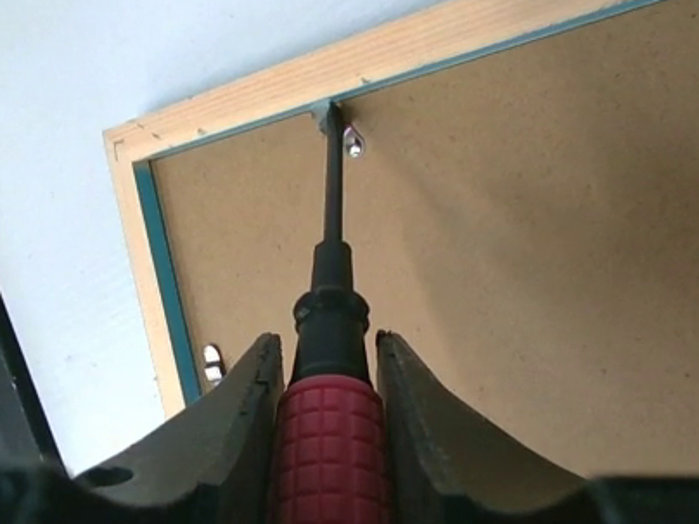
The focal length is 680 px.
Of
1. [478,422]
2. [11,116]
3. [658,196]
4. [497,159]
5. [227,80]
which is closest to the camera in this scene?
[478,422]

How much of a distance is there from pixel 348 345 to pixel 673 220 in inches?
3.61

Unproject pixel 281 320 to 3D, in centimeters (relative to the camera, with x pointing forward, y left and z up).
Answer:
(24.7, 2.5, -2.2)

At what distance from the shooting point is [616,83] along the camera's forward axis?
0.17 meters

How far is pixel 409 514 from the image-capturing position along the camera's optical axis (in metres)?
0.09

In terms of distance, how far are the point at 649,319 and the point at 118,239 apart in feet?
0.72

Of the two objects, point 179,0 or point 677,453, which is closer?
point 677,453

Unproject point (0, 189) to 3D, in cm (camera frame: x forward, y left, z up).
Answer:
(34.8, 18.3, 3.8)

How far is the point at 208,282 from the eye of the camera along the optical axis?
265 millimetres

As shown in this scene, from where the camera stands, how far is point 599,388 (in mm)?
186

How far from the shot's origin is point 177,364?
0.27 metres

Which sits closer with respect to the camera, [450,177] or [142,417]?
[450,177]

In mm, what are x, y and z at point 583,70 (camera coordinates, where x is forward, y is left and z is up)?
(172, -59, 49)

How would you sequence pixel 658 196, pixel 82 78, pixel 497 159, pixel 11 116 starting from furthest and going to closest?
pixel 11 116 → pixel 82 78 → pixel 497 159 → pixel 658 196

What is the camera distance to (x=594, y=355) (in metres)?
0.18

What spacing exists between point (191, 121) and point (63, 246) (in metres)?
0.12

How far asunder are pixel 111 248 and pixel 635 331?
8.77 inches

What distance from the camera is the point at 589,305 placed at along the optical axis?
18.3 cm

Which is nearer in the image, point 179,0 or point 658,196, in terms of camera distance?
point 658,196

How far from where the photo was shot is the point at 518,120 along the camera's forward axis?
0.604 feet

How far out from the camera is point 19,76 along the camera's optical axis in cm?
32.0

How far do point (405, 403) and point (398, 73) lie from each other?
0.407 feet

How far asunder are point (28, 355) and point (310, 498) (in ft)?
1.03
